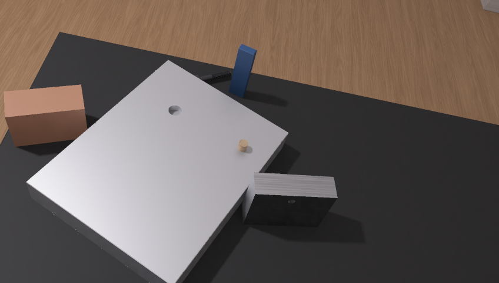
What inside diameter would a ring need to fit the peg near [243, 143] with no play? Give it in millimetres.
About 8 mm
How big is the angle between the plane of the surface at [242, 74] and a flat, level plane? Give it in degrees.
About 90 deg
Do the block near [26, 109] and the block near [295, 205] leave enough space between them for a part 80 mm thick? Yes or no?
Yes
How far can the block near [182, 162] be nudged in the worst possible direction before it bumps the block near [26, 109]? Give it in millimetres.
About 7 mm
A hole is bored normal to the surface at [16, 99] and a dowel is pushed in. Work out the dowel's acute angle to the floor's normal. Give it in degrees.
About 0 deg
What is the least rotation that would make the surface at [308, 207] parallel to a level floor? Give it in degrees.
About 90 deg
